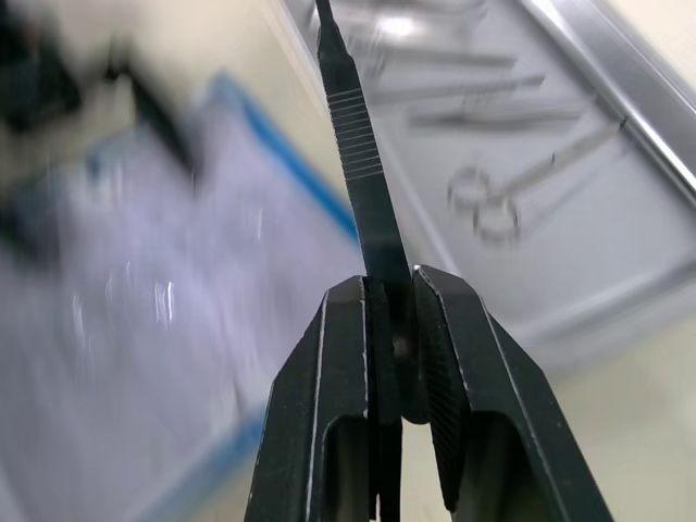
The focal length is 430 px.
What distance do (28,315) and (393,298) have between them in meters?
0.183

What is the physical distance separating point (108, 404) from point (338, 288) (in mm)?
146

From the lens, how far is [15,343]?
0.605ft

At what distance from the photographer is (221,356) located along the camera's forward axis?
18.9 cm

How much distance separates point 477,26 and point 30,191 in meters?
0.294

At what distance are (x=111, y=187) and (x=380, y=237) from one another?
18.8cm

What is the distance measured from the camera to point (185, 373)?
185 mm

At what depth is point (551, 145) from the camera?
0.255 meters

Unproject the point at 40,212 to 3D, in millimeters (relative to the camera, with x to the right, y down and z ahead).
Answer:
(-157, -22, 214)

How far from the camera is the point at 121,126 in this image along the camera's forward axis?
0.788ft

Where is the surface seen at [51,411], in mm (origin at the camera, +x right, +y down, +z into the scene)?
(-123, 64, 174)

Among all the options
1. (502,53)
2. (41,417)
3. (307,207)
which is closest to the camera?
(41,417)

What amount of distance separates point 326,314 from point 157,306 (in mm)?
150

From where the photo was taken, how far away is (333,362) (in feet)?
0.211

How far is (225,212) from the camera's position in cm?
22.3

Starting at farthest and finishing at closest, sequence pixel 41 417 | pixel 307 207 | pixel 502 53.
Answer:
1. pixel 502 53
2. pixel 307 207
3. pixel 41 417

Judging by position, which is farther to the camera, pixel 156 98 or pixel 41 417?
pixel 156 98

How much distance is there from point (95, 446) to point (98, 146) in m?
0.156

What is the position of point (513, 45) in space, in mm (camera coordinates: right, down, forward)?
(112, -144, 292)

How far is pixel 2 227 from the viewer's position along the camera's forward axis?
0.206 m

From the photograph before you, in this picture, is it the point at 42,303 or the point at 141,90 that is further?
the point at 141,90

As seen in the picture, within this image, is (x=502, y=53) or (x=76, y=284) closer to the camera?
(x=76, y=284)

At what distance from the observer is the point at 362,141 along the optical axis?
104mm
